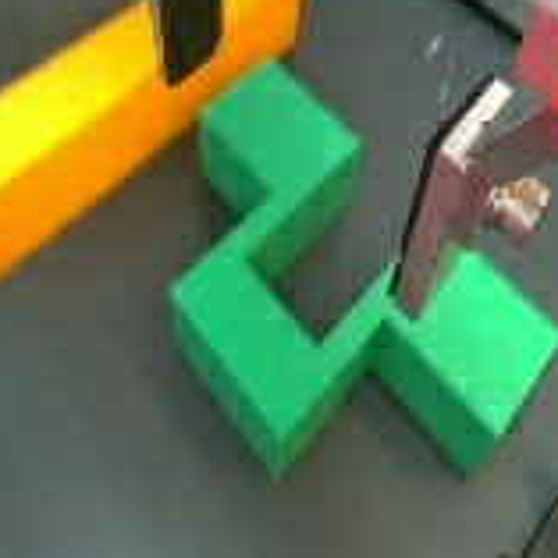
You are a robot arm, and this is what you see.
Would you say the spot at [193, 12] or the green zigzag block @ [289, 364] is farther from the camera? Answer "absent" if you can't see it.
the green zigzag block @ [289, 364]
